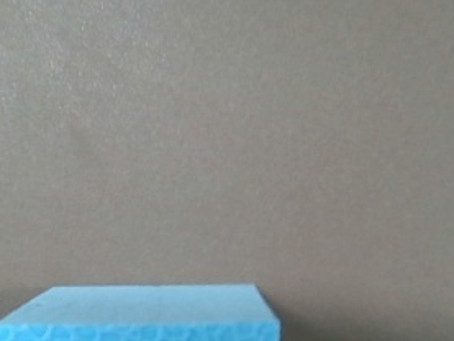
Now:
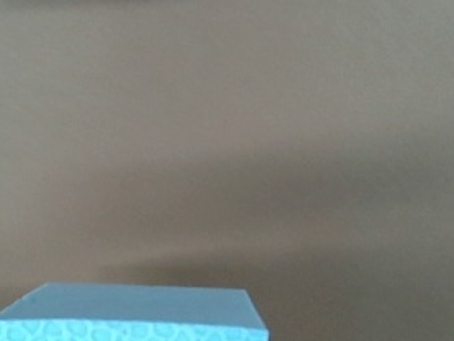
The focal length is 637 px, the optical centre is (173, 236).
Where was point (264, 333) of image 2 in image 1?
moved
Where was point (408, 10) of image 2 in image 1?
out of view
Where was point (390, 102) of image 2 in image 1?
out of view
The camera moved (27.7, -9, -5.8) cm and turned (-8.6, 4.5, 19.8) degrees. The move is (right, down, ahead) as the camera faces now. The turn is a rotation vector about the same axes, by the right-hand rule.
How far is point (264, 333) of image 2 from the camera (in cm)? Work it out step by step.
Same point in image 1: it moved, so can't triangulate
Depth by eye ~ 13.1 cm
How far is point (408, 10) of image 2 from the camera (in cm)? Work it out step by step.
Same point in image 1: out of view, so can't triangulate
Depth by eye ~ 24.6 cm
